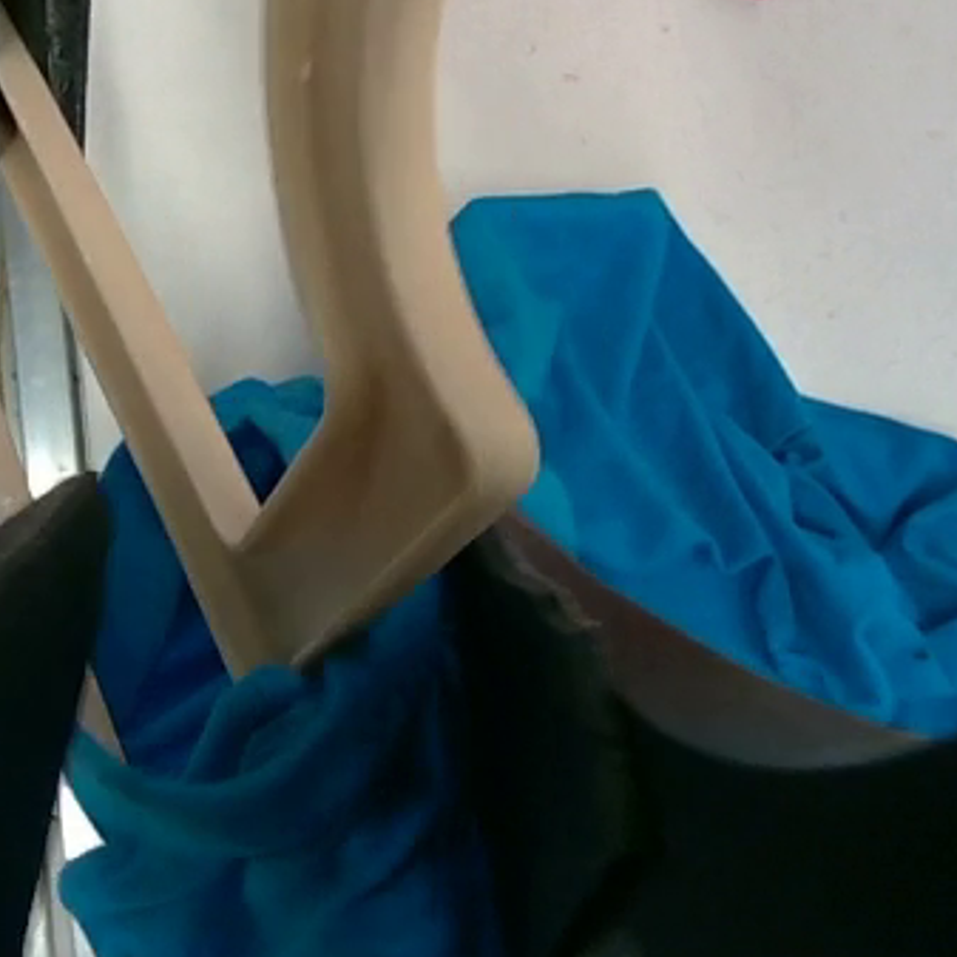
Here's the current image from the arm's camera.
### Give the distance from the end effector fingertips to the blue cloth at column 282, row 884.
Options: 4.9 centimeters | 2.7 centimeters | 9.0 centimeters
4.9 centimeters

